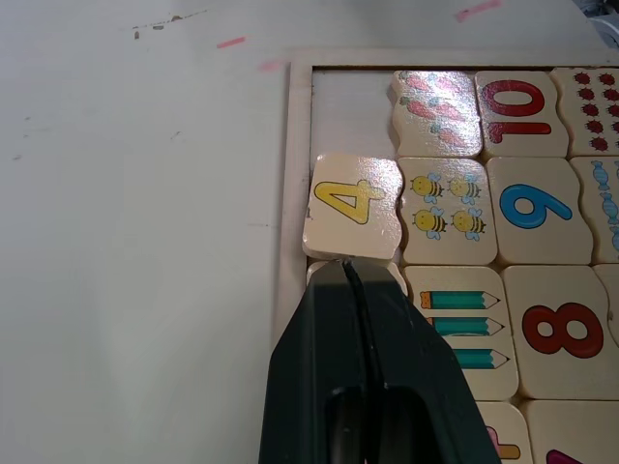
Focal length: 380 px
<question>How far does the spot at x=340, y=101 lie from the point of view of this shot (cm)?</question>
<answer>14.7 cm</answer>
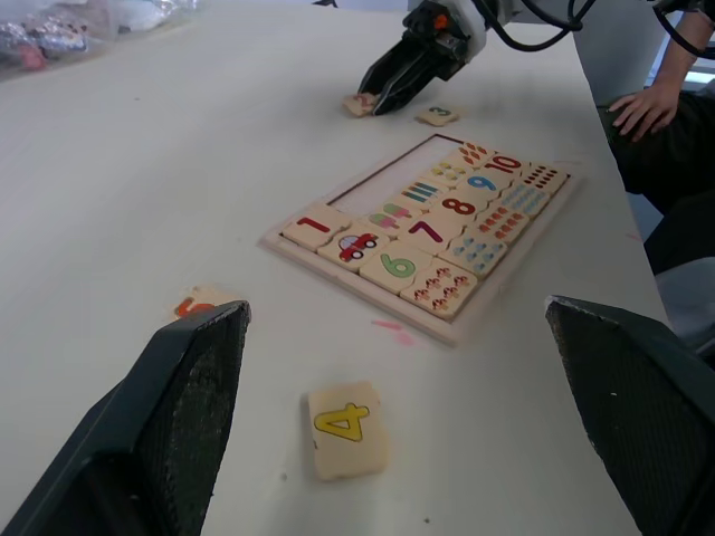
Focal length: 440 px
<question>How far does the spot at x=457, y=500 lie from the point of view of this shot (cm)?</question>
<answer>15.0 cm</answer>
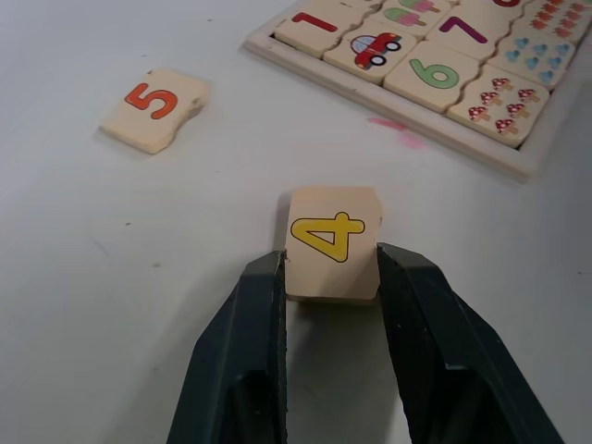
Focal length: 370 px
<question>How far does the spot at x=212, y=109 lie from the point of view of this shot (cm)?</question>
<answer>15.3 cm</answer>
